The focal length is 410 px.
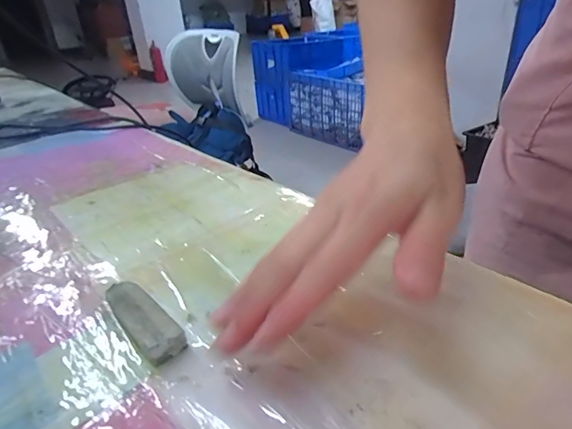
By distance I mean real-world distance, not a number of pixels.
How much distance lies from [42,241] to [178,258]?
4.90 inches

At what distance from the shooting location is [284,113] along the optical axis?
2592 mm

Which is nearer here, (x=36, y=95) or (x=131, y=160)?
(x=131, y=160)

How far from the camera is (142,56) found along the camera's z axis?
266.2cm

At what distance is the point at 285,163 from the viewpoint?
2675 millimetres

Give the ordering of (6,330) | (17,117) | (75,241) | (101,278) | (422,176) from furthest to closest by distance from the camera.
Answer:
(17,117) > (75,241) > (101,278) > (6,330) > (422,176)

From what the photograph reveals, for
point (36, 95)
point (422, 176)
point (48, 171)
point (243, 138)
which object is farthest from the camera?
point (243, 138)

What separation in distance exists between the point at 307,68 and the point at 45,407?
2.386 metres

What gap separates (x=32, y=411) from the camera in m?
0.191

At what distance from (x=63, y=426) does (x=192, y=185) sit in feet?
0.851

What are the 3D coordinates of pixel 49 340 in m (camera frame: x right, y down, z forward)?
(-0.132, 0.071, 0.232)

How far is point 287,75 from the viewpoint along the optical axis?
2.377 meters

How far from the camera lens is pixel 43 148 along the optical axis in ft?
1.806

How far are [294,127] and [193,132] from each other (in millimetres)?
1553

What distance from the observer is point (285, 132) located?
2720mm

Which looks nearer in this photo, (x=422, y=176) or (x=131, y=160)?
(x=422, y=176)

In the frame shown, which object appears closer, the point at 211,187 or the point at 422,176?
the point at 422,176

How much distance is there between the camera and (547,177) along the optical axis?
38.3 centimetres

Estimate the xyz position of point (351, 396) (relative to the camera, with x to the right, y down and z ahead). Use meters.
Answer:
(0.030, 0.082, 0.179)

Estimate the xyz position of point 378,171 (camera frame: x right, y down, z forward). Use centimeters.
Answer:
(4.6, -2.1, 20.1)

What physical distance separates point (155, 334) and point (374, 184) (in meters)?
0.134

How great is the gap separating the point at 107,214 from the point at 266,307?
238mm

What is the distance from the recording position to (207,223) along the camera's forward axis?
0.333 m
